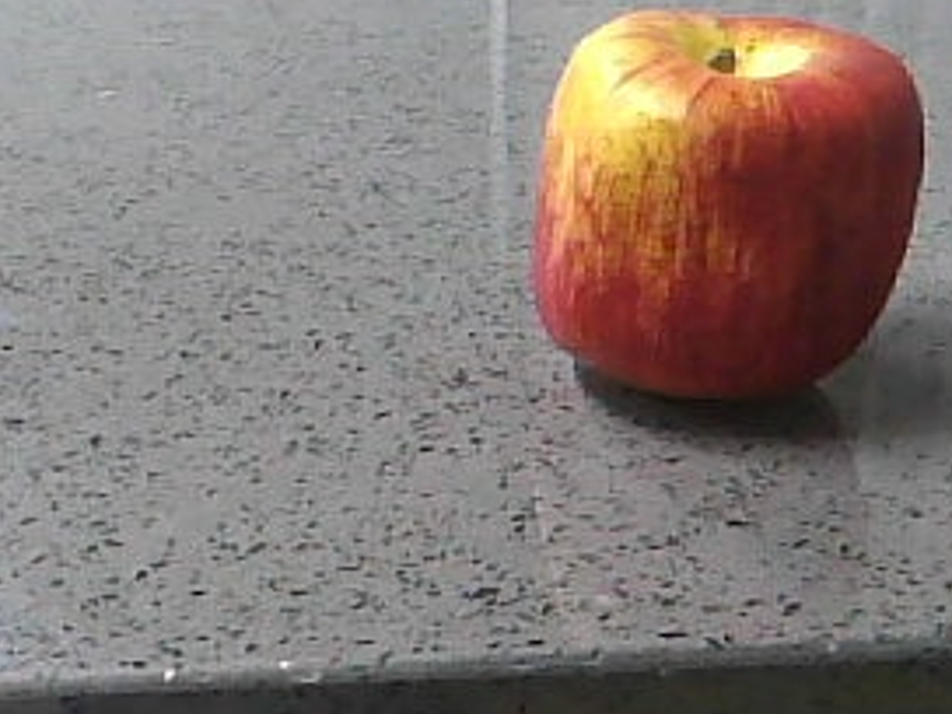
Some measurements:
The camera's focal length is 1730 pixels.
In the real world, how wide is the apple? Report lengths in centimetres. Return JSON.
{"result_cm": 6.6}
